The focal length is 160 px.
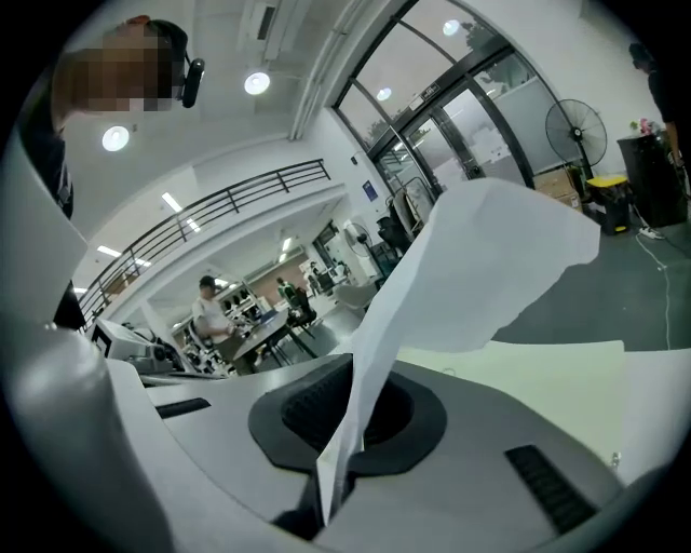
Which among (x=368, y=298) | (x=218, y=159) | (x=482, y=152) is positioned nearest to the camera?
(x=368, y=298)

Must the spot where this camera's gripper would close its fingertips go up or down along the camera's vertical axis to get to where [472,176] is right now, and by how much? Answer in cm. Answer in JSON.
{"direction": "up", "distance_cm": 169.1}

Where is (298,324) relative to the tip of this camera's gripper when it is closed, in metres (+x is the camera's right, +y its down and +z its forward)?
(-1.154, 1.015, 3.170)

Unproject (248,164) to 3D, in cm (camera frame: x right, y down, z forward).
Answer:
(-268.2, -281.3, 330.1)

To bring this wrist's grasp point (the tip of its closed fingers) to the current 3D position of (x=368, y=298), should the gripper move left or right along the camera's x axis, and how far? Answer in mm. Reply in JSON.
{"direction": "right", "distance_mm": 139}

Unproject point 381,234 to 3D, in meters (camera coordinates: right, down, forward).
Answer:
(0.446, -0.620, 2.511)

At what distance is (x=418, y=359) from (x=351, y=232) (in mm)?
4115

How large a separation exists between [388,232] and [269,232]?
3061mm

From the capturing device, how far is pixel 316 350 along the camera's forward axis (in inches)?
95.70

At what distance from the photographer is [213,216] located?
111.45 inches

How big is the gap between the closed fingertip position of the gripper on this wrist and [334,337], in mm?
2649

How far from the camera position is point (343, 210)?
15.372ft

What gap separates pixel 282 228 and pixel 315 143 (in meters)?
2.688

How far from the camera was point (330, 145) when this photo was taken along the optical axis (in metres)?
3.592

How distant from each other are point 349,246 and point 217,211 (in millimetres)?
3418

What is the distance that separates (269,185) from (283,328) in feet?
12.124

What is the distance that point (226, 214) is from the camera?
296.6 cm

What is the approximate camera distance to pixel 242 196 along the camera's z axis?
316.4cm

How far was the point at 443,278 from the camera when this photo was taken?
9.6cm

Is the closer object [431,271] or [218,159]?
[431,271]

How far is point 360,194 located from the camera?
152.82 inches

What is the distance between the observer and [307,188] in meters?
3.574

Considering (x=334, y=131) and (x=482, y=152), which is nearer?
(x=482, y=152)

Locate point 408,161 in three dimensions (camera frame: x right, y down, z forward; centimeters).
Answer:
(112.3, -229.6, 284.4)

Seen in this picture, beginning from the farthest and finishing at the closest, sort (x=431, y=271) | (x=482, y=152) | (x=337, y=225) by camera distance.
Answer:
(x=337, y=225) > (x=482, y=152) > (x=431, y=271)

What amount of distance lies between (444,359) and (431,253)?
28.5cm
